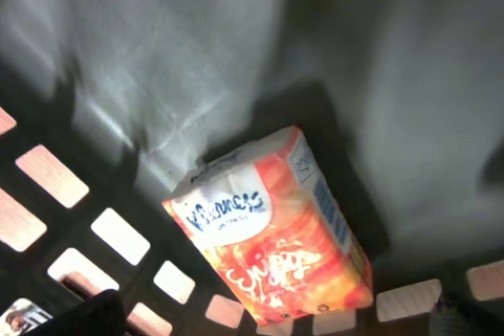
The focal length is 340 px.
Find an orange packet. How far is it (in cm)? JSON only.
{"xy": [268, 236], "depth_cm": 11.9}
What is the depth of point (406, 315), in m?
0.128
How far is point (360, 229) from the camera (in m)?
0.142
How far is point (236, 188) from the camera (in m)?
0.112
